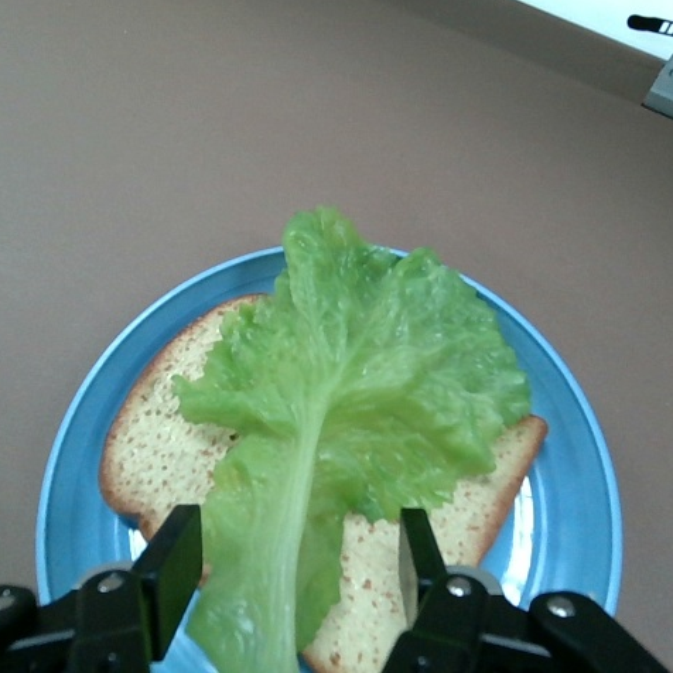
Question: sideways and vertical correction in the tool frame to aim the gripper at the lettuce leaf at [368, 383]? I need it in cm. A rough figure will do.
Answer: You'd move 2 cm to the right and 4 cm up.

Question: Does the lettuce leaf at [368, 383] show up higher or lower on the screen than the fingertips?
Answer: In the photo, the lettuce leaf at [368, 383] appears higher than the fingertips.

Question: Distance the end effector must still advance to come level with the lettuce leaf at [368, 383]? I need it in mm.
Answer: The lettuce leaf at [368, 383] is 18 mm ahead.

